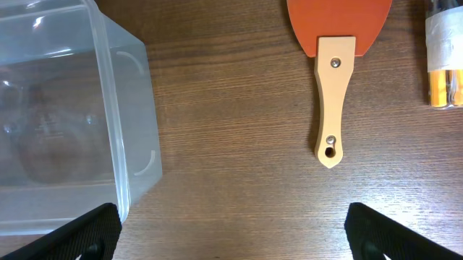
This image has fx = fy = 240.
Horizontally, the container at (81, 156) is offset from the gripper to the left.
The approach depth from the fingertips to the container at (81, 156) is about 18.1 cm.
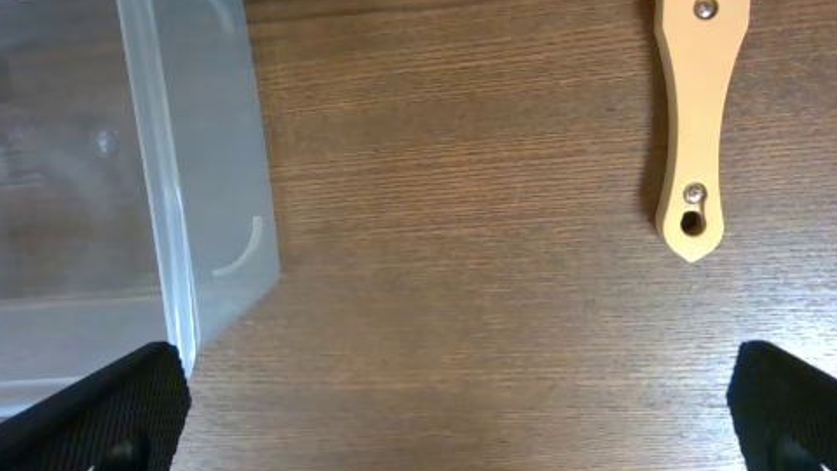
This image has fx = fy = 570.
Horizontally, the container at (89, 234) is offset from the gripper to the left.
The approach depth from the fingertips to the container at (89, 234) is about 18.0 cm.
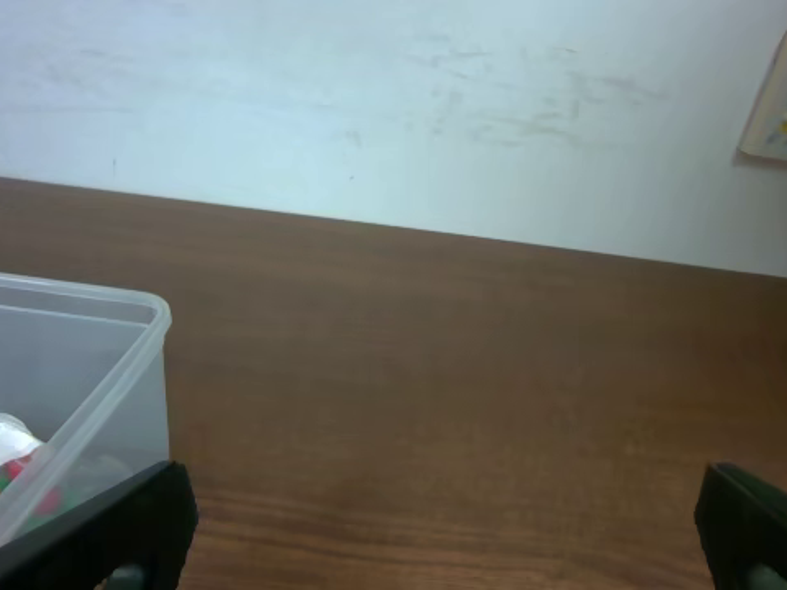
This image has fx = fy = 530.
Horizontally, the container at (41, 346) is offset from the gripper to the left.
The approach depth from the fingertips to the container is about 16.0 cm.
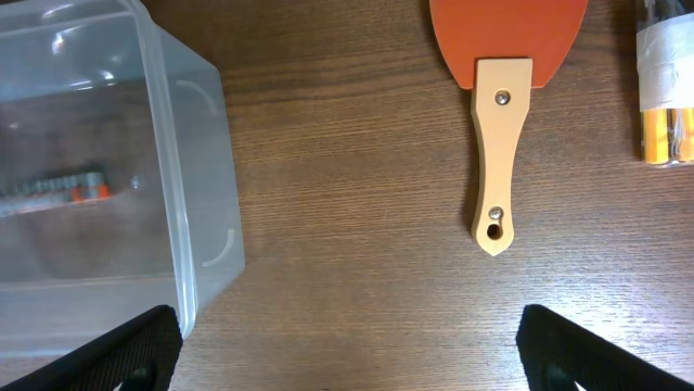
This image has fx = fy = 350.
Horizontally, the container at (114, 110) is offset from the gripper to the left.
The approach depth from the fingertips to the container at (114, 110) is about 21.5 cm.
